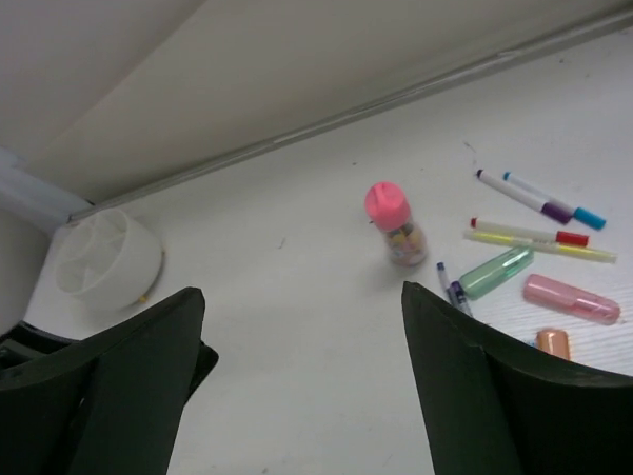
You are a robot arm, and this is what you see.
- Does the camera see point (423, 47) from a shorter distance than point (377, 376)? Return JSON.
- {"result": false}
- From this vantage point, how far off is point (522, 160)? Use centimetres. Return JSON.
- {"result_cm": 52.0}
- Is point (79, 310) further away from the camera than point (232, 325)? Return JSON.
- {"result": true}
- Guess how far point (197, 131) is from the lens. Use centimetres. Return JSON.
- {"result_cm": 74.6}
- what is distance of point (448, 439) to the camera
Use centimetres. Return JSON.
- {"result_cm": 9.9}
